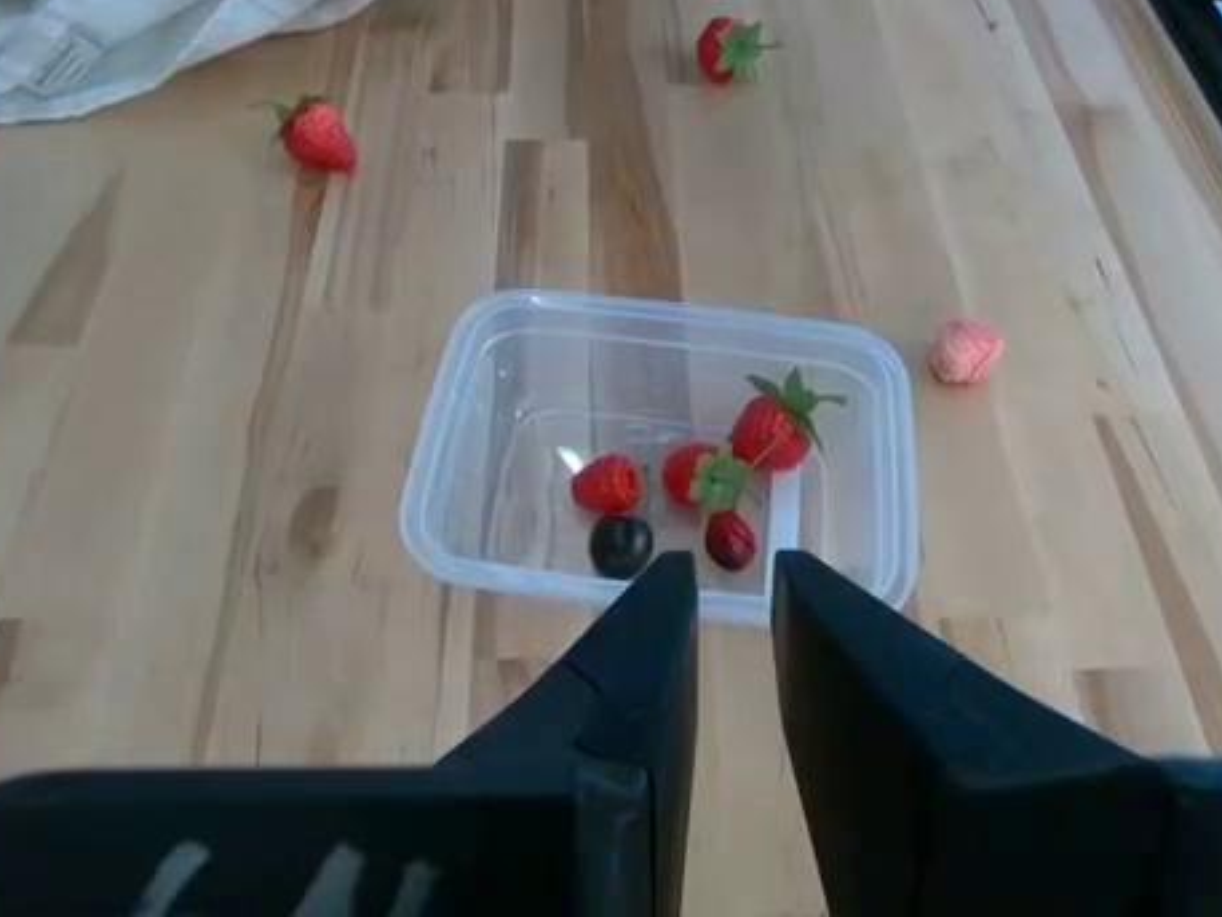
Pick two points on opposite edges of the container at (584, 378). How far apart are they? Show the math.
Real size ≈ 18.4 cm
Opposite edges: (421, 429), (915, 486)
Size in the image = √((915 - 421)² + (486 - 429)²) = 497 px
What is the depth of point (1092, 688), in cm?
31.8
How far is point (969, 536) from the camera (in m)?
0.35
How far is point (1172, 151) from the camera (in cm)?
47.9
